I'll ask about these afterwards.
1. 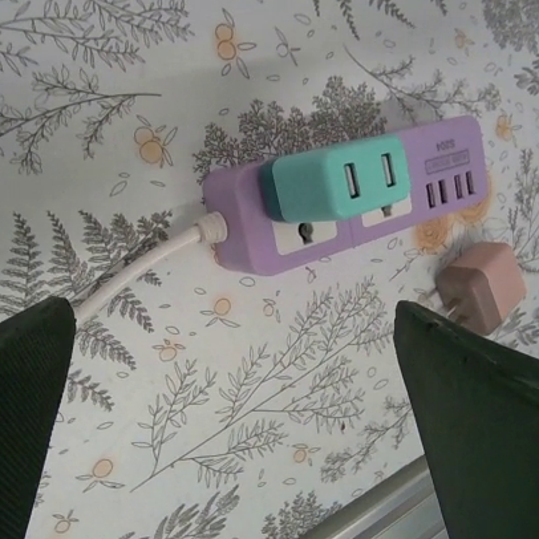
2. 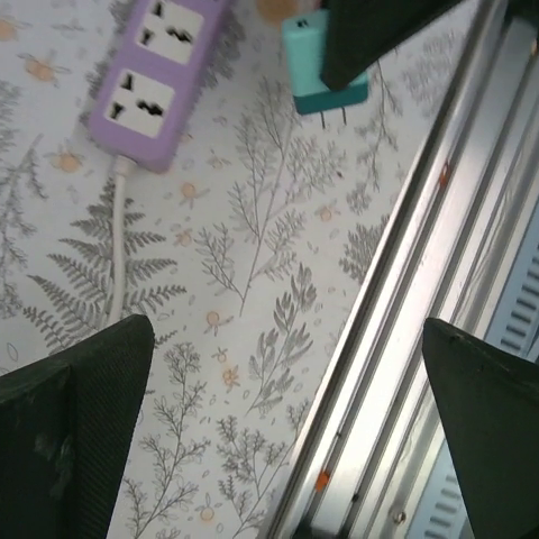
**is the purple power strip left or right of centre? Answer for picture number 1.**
right

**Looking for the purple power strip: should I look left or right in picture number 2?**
left

